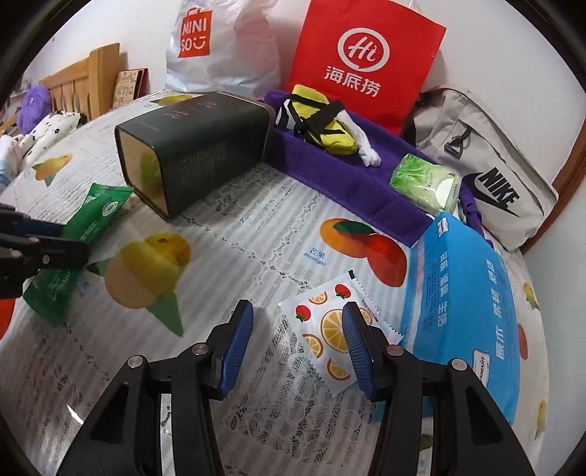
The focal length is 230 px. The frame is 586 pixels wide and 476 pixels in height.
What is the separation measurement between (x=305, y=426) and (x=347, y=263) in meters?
0.117

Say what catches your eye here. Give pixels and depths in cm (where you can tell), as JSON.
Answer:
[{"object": "red bag", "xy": [366, 66], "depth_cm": 26.7}, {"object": "purple towel", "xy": [329, 171], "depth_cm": 19.6}, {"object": "blue tissue pack", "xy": [461, 311], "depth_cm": 9.3}, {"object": "yellow pouch", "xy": [322, 121], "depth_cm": 23.0}, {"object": "green tissue pack", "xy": [425, 182], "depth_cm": 21.1}, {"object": "green sachet", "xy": [98, 212]}]

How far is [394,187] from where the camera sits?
9.02 inches

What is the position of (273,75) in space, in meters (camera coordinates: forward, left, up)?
(0.323, 0.046, 0.320)

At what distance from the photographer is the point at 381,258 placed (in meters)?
0.182

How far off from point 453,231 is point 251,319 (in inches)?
5.91

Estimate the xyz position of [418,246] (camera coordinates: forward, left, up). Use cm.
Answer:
(18.2, -10.8, 0.3)

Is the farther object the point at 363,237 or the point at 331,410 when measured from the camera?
the point at 363,237

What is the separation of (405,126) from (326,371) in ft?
1.347

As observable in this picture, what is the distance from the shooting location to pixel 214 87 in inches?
12.05

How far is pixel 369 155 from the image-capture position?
254mm

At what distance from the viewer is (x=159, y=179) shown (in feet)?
0.385

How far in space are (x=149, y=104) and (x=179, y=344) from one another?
0.404 m

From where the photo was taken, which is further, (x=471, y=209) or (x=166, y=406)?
(x=471, y=209)

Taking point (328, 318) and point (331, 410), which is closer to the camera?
point (331, 410)

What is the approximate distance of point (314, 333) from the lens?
5.00 inches

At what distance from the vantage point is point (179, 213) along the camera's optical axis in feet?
0.496

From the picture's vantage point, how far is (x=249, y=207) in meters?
0.177
